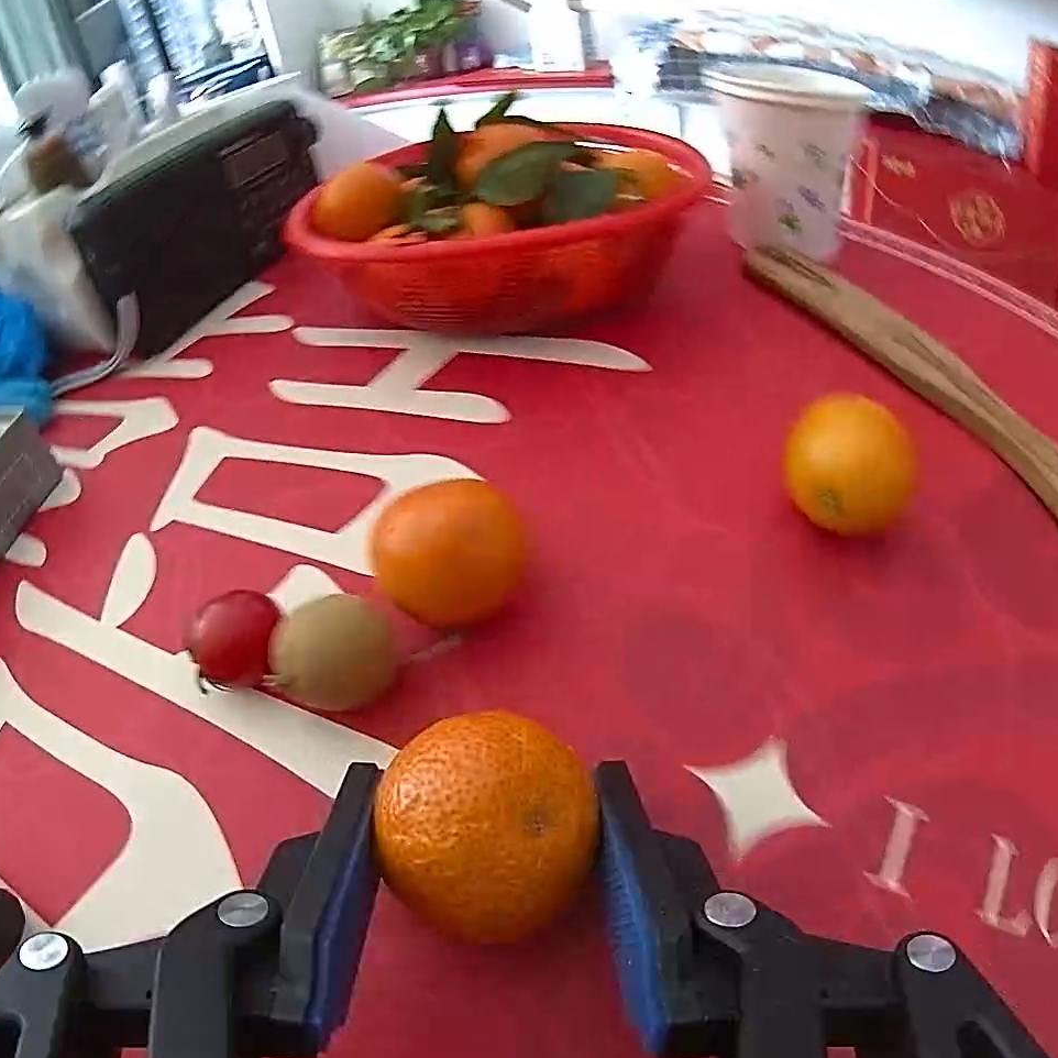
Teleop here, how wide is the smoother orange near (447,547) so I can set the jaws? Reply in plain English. The smoother orange near (447,547) is roughly 1.3 in across.
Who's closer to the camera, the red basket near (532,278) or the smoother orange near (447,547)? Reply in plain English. Of the smoother orange near (447,547) and the red basket near (532,278), the one nearer the lens is the smoother orange.
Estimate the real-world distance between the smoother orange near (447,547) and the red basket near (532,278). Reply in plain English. The actual distance between the smoother orange near (447,547) and the red basket near (532,278) is close to 4.4 in.
